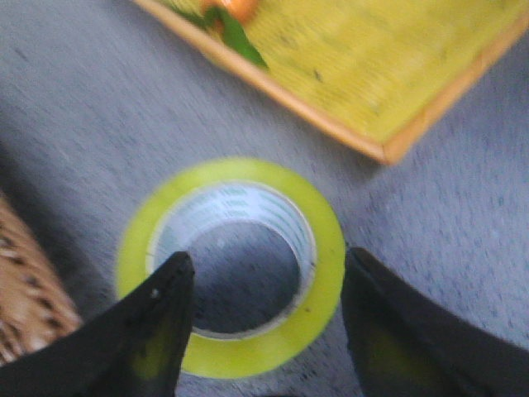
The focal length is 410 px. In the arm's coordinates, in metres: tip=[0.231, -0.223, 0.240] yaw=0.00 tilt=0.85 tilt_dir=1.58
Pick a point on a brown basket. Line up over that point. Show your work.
Brown basket: pixel (39, 314)
Spot straight below the gripper: (258, 343)
Error right in the picture: about -0.090 m
Error up in the picture: about 0.004 m
Picture right, in the arm's axes = (cos(yaw), sin(yaw)) = (cos(0.00), sin(0.00)) = (1.000, 0.000)
Picture up, in the arm's axes = (-sin(yaw), cos(yaw)) = (0.000, 1.000)
Move = error right * picture right + error up * picture up = -0.090 * (1.000, 0.000) + 0.004 * (0.000, 1.000) = (-0.090, 0.004) m
Target = tip + move = (0.231, -0.223) + (-0.090, 0.004) = (0.141, -0.219) m
Length of the move = sqrt((-0.090)^2 + 0.004^2) = 0.090 m
Already lined up (within 0.02 m)? 0.090 >= 0.02, so no
